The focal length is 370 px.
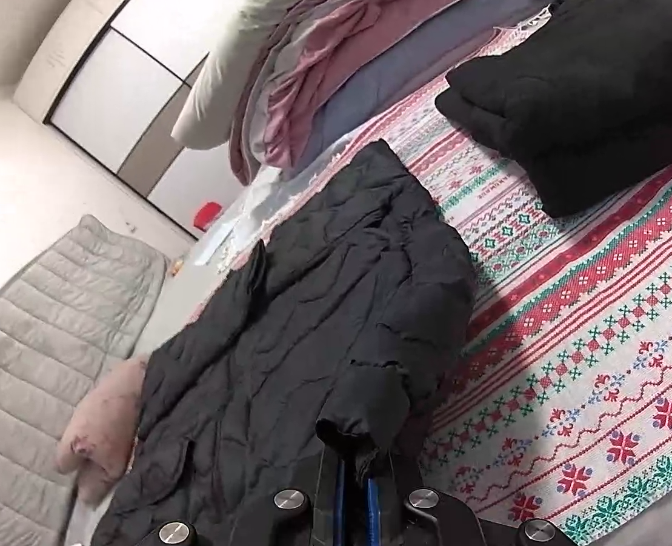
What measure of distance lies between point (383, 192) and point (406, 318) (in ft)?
0.820

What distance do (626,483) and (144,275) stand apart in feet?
6.149

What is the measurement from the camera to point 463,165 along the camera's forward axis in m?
0.376

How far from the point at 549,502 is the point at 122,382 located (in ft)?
2.932

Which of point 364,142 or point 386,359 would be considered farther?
point 364,142

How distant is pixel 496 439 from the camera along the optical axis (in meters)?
0.160

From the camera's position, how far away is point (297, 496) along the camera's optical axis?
0.075 m

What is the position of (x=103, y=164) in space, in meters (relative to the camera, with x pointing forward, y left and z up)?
(2.269, 1.671, 0.845)

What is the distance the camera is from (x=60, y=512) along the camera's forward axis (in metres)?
0.646

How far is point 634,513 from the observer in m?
0.087

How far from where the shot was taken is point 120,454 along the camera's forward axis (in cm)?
62.2

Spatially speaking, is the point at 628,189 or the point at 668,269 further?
the point at 628,189

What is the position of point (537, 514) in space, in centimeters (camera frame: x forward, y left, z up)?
(11.8, -8.6, -10.0)

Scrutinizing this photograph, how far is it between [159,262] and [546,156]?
1927mm

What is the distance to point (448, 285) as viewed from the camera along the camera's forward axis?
157mm

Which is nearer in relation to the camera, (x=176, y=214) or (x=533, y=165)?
(x=533, y=165)

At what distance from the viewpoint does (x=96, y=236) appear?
5.431 ft
